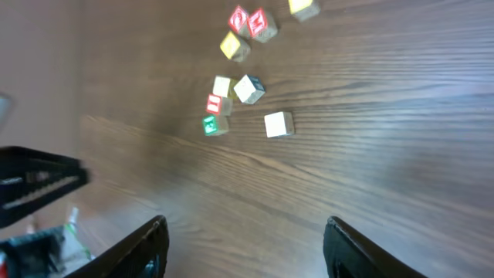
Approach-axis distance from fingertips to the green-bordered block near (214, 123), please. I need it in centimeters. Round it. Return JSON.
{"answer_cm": 31}
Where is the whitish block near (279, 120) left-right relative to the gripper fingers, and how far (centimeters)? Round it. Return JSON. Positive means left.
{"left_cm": -4}
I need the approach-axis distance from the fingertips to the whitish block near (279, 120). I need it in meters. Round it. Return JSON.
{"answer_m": 0.24}
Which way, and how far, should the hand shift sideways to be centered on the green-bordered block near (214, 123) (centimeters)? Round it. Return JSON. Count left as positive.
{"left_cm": 5}
